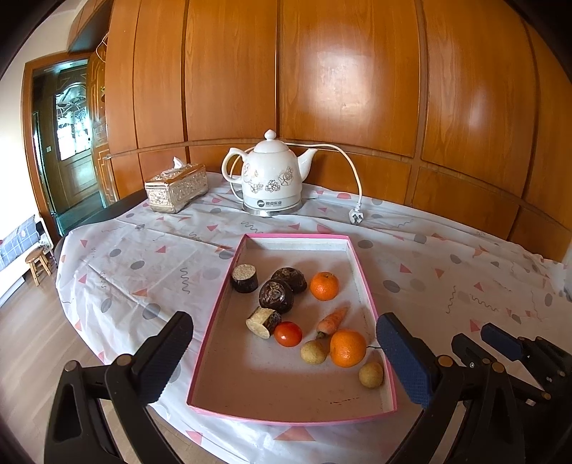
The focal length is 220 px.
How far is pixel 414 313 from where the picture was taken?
26.5 cm

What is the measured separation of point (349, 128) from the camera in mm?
486

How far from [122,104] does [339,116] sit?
1.07 m

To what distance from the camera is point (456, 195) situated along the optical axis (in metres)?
0.44

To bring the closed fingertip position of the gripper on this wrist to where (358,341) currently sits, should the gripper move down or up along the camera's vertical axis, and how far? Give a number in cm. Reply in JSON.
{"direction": "down", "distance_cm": 5.7}

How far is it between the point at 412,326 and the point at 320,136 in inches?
19.67

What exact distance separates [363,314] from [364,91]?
509 mm

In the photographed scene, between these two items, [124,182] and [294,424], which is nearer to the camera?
[294,424]

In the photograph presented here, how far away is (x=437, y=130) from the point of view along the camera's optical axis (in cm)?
38.6

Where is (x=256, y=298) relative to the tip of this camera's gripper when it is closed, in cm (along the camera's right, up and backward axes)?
(-3.7, -3.4, -16.2)

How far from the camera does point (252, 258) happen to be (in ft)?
1.22

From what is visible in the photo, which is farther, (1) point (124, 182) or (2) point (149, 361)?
(1) point (124, 182)

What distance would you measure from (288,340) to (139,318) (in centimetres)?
21.2

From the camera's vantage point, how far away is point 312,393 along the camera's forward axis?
182 millimetres

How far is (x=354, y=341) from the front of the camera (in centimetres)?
19.3

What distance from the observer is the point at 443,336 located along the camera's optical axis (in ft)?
0.74

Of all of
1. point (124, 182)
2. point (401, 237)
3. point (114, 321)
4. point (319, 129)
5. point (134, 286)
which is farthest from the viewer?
point (124, 182)

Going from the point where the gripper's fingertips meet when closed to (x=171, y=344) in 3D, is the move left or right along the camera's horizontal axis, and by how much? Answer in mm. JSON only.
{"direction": "left", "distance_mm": 50}

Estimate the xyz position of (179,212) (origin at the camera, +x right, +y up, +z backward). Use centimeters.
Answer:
(-28.8, 10.0, -55.2)

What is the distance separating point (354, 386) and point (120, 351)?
0.983 ft

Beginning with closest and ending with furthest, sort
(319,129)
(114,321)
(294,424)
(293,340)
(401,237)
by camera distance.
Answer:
(294,424)
(293,340)
(114,321)
(401,237)
(319,129)

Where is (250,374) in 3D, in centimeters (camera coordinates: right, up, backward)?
(-3.5, -13.2, -20.1)

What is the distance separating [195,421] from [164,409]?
4.1cm

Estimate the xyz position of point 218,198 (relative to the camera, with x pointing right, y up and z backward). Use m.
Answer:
(-0.190, 0.143, -0.605)

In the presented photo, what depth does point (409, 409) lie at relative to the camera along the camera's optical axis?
15.3 cm

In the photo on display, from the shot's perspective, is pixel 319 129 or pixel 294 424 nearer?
pixel 294 424

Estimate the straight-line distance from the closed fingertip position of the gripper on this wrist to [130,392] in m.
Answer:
0.10
